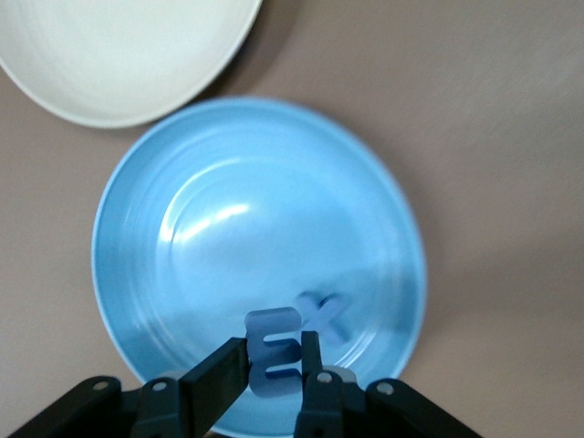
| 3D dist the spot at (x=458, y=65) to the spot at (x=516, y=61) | 1 inch |
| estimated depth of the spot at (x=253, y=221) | 9 inches |
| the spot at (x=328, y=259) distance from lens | 8 inches |
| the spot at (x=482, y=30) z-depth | 7 inches |
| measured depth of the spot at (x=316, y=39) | 8 inches |
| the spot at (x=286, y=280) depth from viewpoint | 9 inches |
